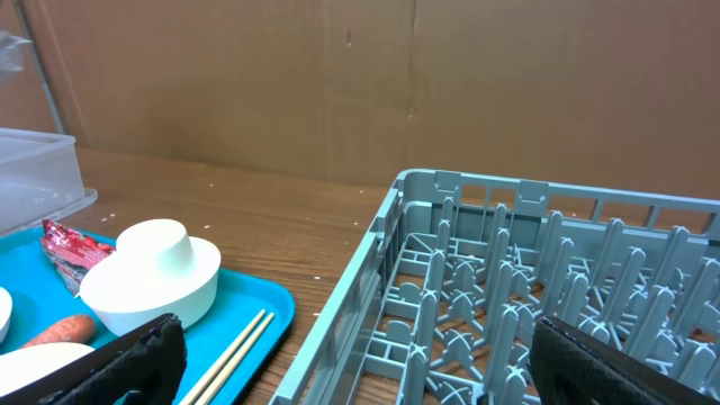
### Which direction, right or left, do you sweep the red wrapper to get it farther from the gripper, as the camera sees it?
left

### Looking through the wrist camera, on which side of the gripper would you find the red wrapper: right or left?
left

